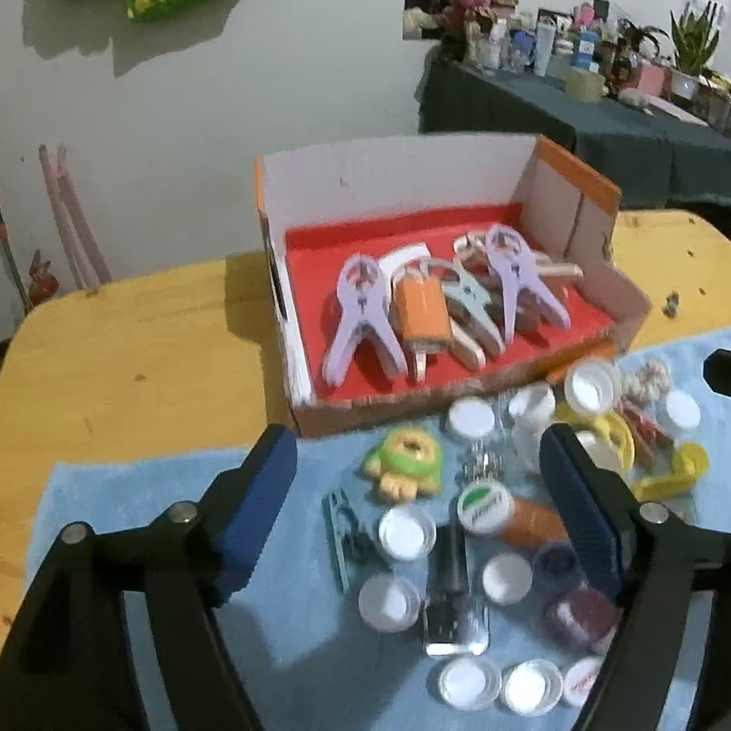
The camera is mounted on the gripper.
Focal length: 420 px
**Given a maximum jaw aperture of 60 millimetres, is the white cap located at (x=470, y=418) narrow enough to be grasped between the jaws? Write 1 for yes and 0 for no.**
1

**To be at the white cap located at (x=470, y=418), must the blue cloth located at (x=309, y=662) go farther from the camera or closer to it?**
farther

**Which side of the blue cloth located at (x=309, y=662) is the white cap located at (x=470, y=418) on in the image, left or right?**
right

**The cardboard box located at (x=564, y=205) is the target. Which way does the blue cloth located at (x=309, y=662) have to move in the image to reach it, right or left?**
right

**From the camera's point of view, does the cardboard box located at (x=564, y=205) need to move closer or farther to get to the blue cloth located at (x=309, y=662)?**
closer

